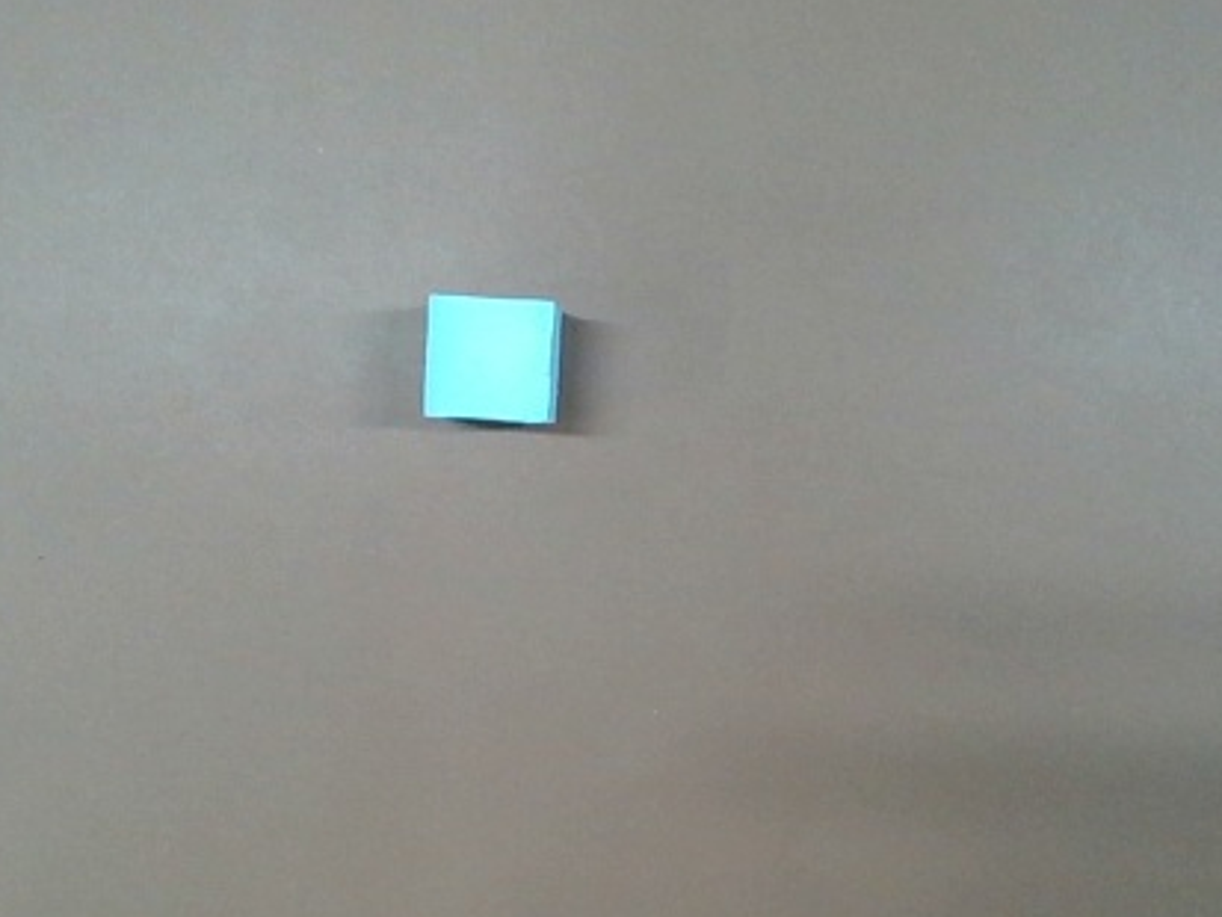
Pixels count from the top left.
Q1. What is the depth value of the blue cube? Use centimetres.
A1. 54.5 centimeters

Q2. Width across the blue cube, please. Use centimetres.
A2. 6.6 centimeters

